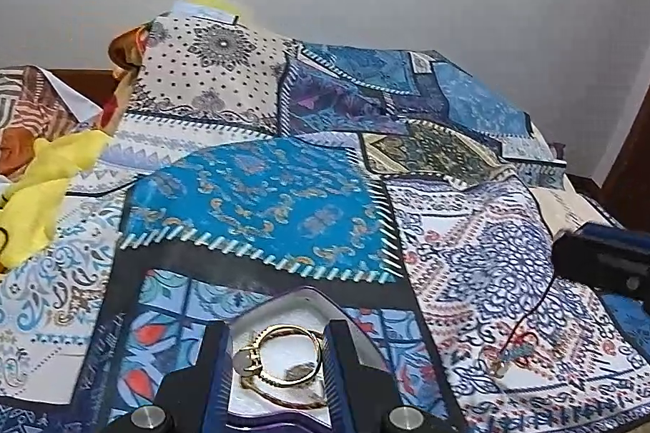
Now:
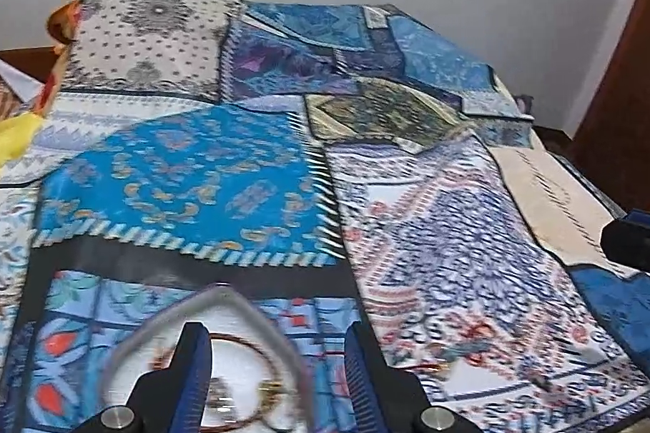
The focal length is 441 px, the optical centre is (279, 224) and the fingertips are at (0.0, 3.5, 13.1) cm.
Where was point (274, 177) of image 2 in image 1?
[340, 203]
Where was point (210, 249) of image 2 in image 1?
[287, 262]
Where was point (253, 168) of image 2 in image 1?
[322, 194]
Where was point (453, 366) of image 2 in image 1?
[504, 366]
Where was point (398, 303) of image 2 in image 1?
[453, 315]
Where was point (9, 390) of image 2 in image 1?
[97, 374]
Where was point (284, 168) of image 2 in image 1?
[349, 196]
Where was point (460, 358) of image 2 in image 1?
[510, 360]
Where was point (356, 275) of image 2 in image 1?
[415, 292]
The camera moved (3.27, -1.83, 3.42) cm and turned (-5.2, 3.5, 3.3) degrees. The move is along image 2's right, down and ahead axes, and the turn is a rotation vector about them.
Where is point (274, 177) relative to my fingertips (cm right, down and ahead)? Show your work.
In image 1: (340, 203)
Lens distortion: small
With the camera's turn undone = (340, 203) rotated by (5.2, -3.5, -3.3) degrees = (311, 160)
Parallax in x = 311 - 274 = 37 px
Pixels from centre = 311 - 279 = 32 px
Depth = (focal length * move right - pixels from centre * move ahead) / parallax = (441 * 3.27 - 32 * 3.42) / 37 = (1442.07 - 109.44) / 37 = 1332.63 / 37 = 36.0 cm
Right of the camera = (x - centre x) * depth / focal length = (274 - 279) * 36.0 / 441 = -0.4 cm
Down from the camera = (y - centre y) * depth / focal length = (177 - 224) * 36.0 / 441 = -3.8 cm
Offset = (right, down, depth) - fingertips = (-0.4, -3.8, 36.0) - (0.0, 3.5, 13.1) = (-0.4, -7.3, 22.9) cm
Between the fingers? no
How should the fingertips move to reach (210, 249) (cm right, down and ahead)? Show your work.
In image 1: (287, 262)
Lens distortion: small
With the camera's turn undone = (287, 262) rotated by (5.2, -3.5, -3.3) degrees = (261, 222)
Parallax in x = 261 - 210 = 51 px
Pixels from centre = 261 - 279 = -18 px
Depth = (focal length * move right - pixels from centre * move ahead) / parallax = (441 * 3.27 - (-18) * 3.42) / 51 = (1442.07 - (-61.56)) / 51 = 1503.63 / 51 = 29.5 cm
Right of the camera = (x - centre x) * depth / focal length = (210 - 279) * 29.5 / 441 = -4.6 cm
Down from the camera = (y - centre y) * depth / focal length = (249 - 224) * 29.5 / 441 = 1.7 cm
Offset = (right, down, depth) - fingertips = (-4.6, 1.7, 29.5) - (0.0, 3.5, 13.1) = (-4.6, -1.8, 16.4) cm
Between the fingers? no
